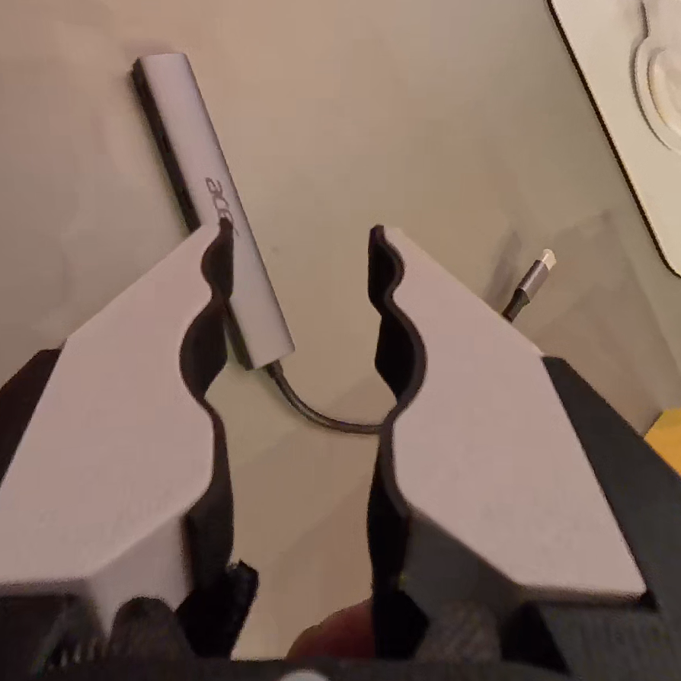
Which has the larger depth value, pixel column 604, row 149 or pixel column 496, row 454? -> pixel column 604, row 149
Which has the larger depth value, pixel column 139, row 340 or pixel column 635, row 33? -> pixel column 635, row 33
Which has the larger depth value, pixel column 73, row 28 or pixel column 481, row 252? -> pixel column 481, row 252
